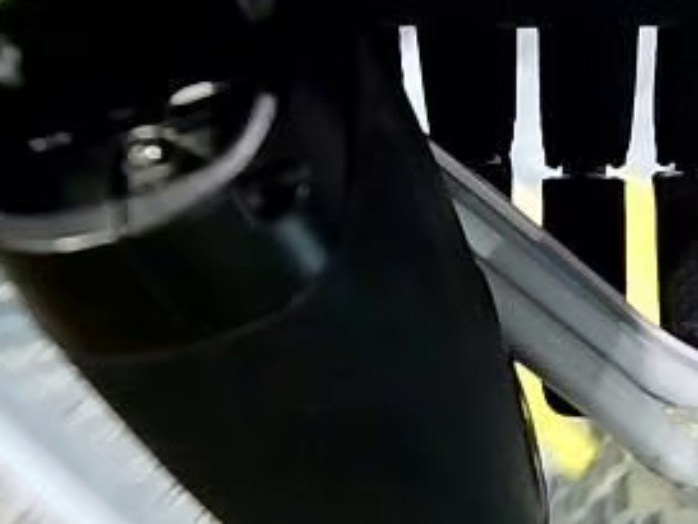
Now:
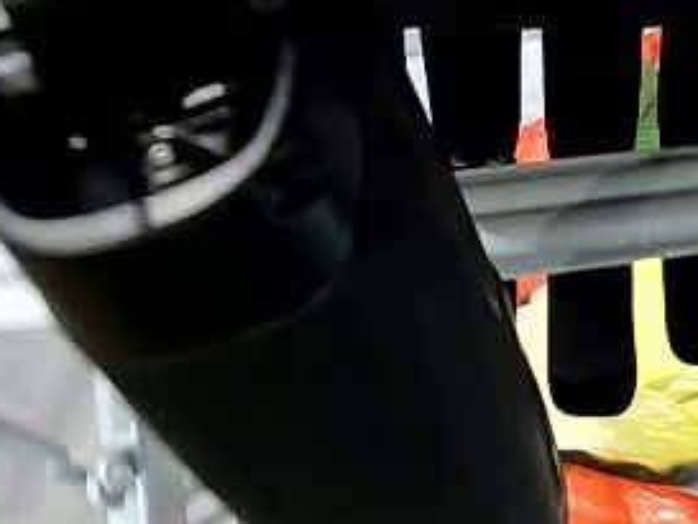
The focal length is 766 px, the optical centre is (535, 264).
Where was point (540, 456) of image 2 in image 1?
on the gripper
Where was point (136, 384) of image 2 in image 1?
on the gripper
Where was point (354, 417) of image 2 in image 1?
on the gripper
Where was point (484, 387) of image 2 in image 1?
on the gripper
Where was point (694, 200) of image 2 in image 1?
moved
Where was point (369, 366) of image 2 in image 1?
on the gripper
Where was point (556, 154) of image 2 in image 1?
on the gripper
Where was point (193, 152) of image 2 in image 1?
on the gripper
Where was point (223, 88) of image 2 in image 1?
on the gripper
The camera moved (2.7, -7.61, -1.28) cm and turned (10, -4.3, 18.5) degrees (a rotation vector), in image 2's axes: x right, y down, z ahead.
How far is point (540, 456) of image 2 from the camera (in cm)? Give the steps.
Match in image 1: it moves with the camera, so can't triangulate
Depth ≈ 8.5 cm
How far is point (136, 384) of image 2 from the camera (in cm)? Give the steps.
Match in image 1: it moves with the camera, so can't triangulate
Depth ≈ 6.1 cm
